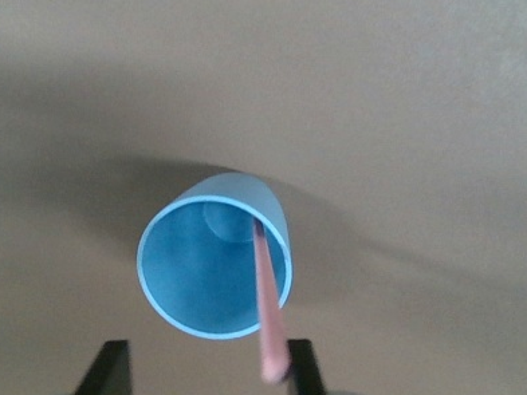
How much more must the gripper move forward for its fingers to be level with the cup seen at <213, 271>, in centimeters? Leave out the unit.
16.8
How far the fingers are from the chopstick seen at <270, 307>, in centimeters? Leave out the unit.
3.9
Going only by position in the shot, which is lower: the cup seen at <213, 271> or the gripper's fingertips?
the gripper's fingertips
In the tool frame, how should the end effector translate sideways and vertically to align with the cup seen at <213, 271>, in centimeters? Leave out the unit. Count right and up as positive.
(-0.7, -2.2)
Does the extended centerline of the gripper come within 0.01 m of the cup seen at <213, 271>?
no
